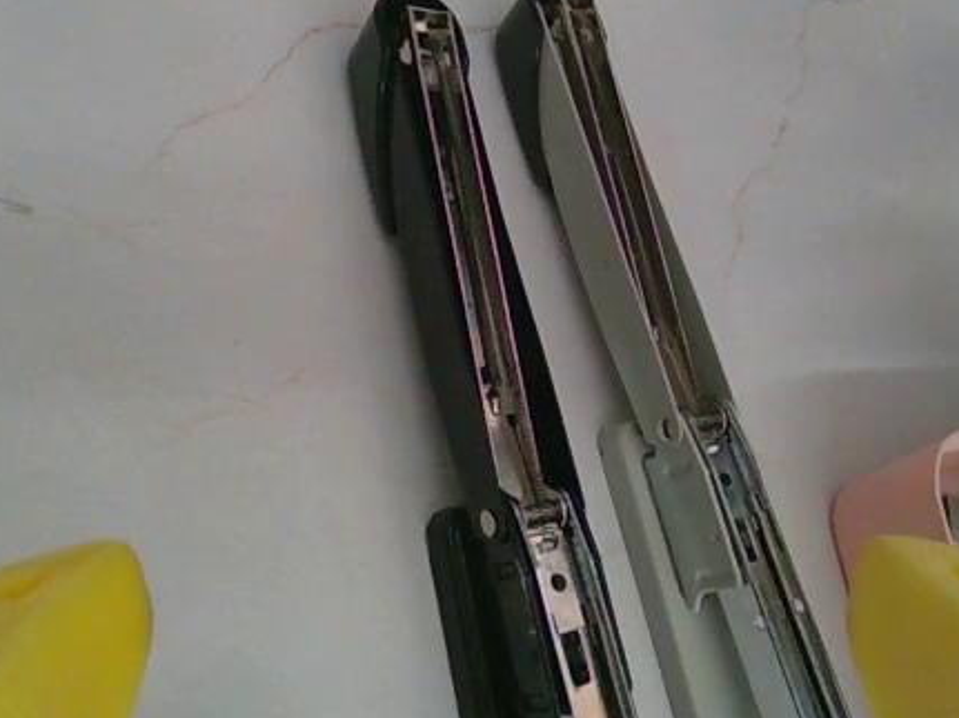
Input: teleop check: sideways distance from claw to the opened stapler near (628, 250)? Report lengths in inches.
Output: It's 1.5 in to the right.
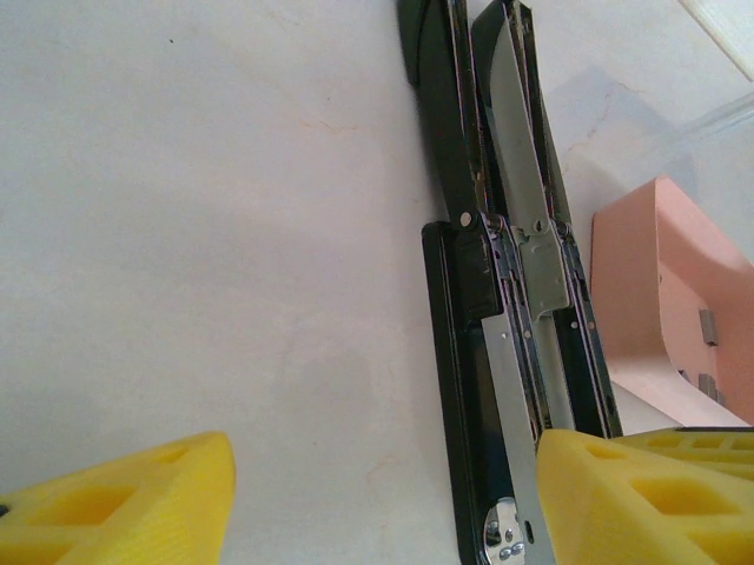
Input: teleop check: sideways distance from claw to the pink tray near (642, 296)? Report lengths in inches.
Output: It's 5.4 in to the right.
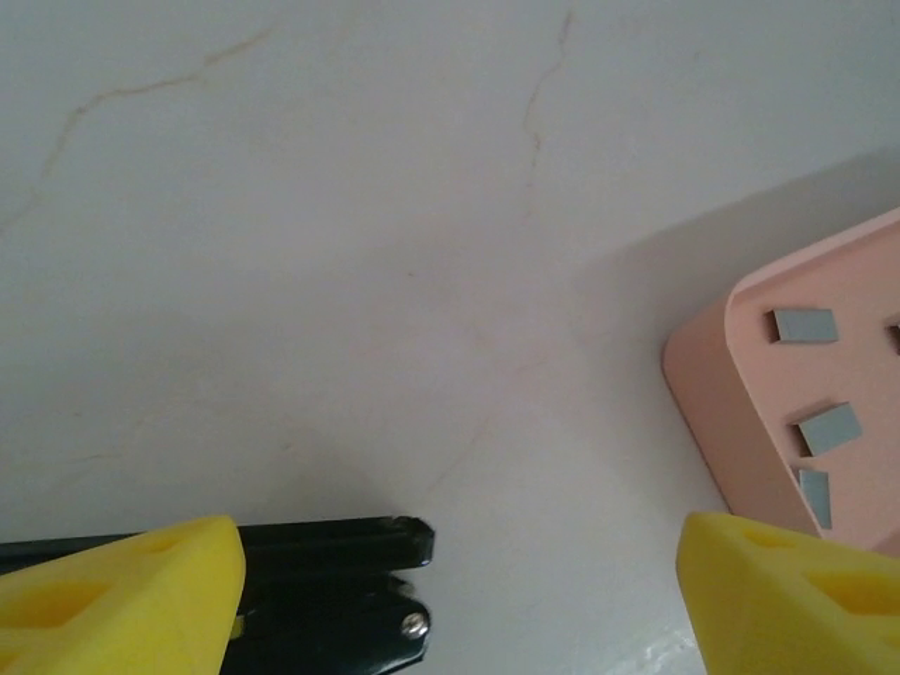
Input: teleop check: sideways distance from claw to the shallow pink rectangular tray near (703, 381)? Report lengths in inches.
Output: It's 3.1 in to the right.
